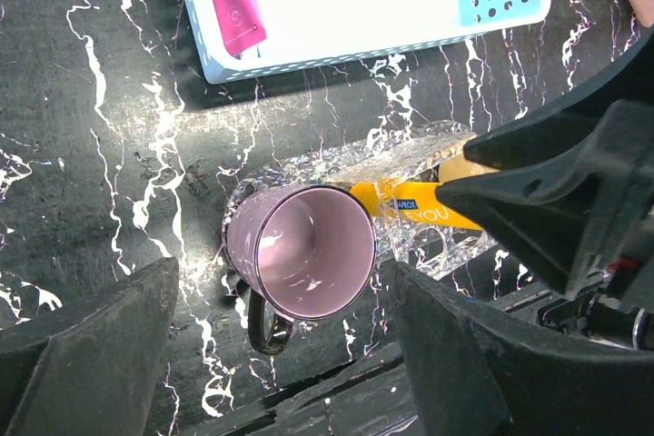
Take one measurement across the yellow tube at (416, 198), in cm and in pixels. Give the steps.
Actual size: about 3.0 cm
Edges: (414, 221), (419, 181)
Size in pixels = sqrt((419 - 414)^2 + (221 - 181)^2) = 40 px
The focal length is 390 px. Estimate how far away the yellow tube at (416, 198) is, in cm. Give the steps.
Depth = focal length * actual size / size in pixels = 390 * 3.0 / 40 = 29.2 cm
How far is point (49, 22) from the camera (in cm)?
26.3
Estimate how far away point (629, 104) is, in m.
0.115
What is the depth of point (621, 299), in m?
0.153
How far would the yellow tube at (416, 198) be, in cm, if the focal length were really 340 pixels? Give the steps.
Depth = focal length * actual size / size in pixels = 340 * 3.0 / 40 = 25.5 cm
